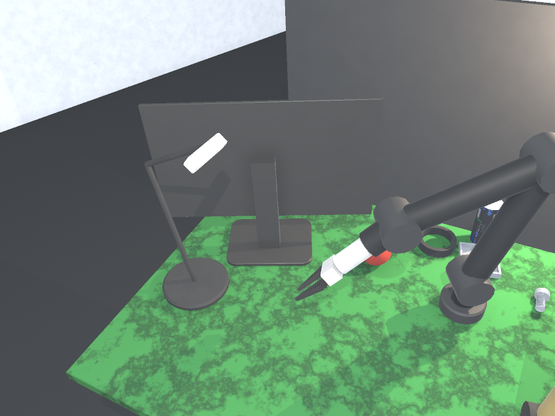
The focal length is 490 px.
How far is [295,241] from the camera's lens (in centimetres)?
128.8

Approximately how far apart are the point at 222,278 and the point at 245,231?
17.9 cm

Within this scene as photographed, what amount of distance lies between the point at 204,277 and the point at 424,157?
0.861 metres

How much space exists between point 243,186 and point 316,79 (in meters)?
0.626

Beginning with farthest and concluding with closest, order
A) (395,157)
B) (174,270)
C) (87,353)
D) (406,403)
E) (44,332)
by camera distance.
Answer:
(44,332)
(395,157)
(174,270)
(87,353)
(406,403)

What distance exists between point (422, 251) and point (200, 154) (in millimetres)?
669

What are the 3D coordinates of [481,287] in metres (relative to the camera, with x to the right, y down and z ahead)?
(0.420, 0.163, 1.009)

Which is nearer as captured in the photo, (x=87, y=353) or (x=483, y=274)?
(x=483, y=274)

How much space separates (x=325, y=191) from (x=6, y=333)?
1.627 metres

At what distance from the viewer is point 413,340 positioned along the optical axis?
1.057 meters

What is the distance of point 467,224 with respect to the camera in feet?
5.615

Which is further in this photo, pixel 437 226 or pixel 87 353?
pixel 437 226

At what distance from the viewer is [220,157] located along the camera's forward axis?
3.690ft

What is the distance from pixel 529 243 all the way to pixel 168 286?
1200 millimetres

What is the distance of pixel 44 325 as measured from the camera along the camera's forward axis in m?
2.076

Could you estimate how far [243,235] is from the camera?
1.316 metres

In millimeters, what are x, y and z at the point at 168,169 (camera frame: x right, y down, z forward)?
(-257, -90, 1152)

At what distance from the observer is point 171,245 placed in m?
2.408

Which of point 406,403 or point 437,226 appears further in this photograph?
point 437,226

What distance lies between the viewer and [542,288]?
110.7 centimetres

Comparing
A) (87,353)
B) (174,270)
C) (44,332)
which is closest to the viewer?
(87,353)

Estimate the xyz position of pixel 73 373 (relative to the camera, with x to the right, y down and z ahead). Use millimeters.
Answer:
(-430, 349, 1036)

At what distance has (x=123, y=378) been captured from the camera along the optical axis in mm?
1021
